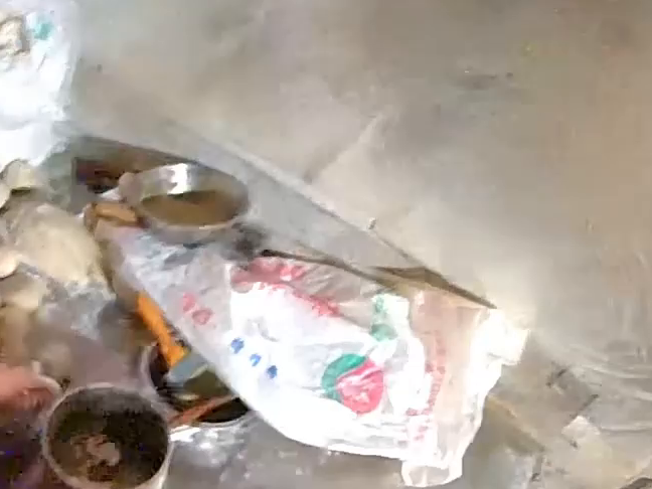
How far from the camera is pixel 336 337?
85.0cm

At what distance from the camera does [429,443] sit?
0.778 meters

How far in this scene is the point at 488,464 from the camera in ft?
3.006

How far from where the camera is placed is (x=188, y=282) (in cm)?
84.0

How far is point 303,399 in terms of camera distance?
2.600 ft

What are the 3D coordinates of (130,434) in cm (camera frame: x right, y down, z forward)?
(-23.3, 22.4, 68.6)

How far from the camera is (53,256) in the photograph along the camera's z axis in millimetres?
898

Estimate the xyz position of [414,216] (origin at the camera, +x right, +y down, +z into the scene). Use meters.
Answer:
(0.131, -0.042, 0.915)

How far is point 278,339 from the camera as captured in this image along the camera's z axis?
83.1 cm

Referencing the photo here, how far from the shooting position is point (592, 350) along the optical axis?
2.815 ft

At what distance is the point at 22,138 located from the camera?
3.321ft
